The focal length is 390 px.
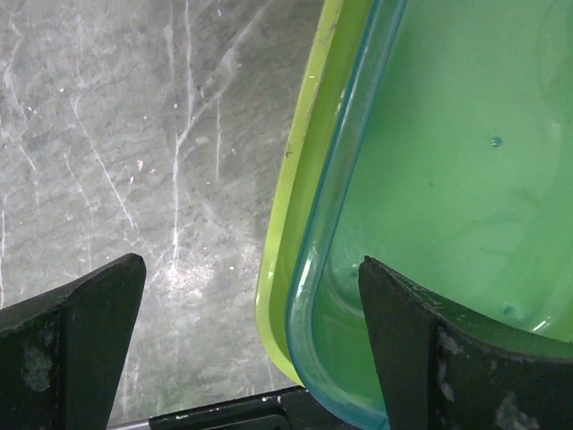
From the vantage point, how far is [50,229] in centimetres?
28.0

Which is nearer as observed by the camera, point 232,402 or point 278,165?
point 278,165

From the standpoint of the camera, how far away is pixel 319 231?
198 mm

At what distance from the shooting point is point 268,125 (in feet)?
0.894

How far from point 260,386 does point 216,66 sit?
0.257 metres

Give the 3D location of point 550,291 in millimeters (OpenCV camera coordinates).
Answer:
(211, 61, 318)

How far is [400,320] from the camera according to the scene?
10.5 cm

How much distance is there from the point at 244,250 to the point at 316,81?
0.147 metres

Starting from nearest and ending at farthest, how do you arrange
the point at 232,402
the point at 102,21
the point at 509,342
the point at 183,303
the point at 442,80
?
1. the point at 509,342
2. the point at 102,21
3. the point at 442,80
4. the point at 183,303
5. the point at 232,402

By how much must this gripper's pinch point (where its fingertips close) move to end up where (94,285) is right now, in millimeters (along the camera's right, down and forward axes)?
(-39, 1, -45)

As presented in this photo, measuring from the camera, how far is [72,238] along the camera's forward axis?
11.13 inches

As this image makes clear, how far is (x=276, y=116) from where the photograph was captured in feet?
0.890

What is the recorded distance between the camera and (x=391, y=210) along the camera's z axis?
29.4 cm

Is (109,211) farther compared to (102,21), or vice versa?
(109,211)

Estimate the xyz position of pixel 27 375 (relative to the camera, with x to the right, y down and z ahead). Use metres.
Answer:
(-0.052, 0.032, 0.074)

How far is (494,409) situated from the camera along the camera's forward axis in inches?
2.50

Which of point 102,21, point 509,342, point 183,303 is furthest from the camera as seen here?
point 183,303

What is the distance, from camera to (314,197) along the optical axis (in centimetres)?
19.5

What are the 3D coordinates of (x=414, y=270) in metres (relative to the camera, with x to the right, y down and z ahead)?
(0.100, 0.044, 0.308)

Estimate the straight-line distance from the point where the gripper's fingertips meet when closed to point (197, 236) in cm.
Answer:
15.0

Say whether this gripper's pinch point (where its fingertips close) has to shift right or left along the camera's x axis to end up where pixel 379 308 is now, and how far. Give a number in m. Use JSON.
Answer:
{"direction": "right", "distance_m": 0.043}

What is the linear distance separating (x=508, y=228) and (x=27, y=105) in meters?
0.363

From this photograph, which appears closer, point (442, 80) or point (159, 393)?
point (442, 80)

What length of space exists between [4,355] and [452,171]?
28.7 centimetres

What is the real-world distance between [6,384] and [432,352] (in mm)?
85

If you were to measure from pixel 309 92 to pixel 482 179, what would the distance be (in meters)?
0.170

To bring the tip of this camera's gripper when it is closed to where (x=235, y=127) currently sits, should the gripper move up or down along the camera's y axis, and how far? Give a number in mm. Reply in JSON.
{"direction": "up", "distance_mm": 80}
